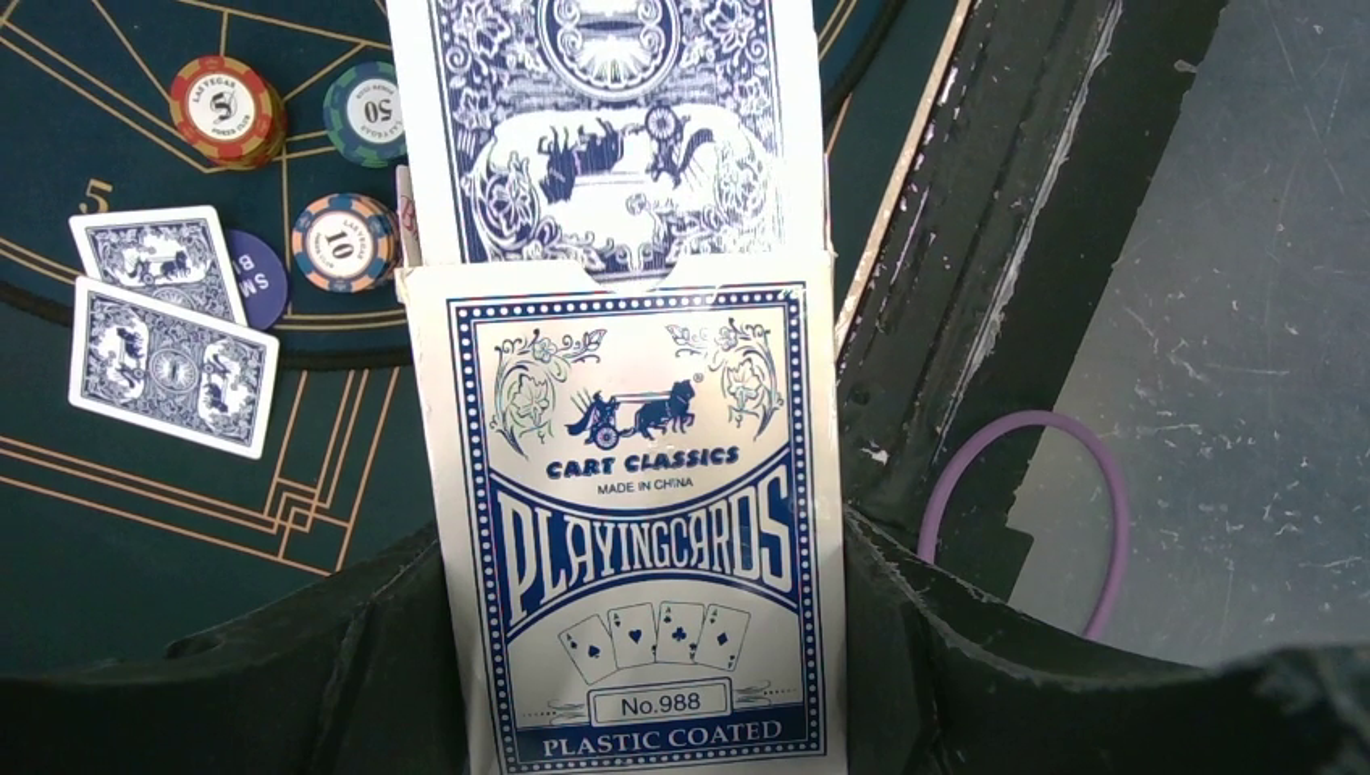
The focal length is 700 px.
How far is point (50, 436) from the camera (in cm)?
31.9
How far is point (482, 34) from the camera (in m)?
0.100
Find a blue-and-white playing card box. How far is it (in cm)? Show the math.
Pixel: (630, 418)
Edges: (439, 526), (838, 511)
Apparent size = √((838 − 439)² + (526 − 511)²) = 399 px
Physical size ≈ 6.1 cm
Distance = focal length × physical size ÷ apparent size = 700 × 6.1 ÷ 399 = 10.7 cm
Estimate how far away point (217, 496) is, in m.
0.328
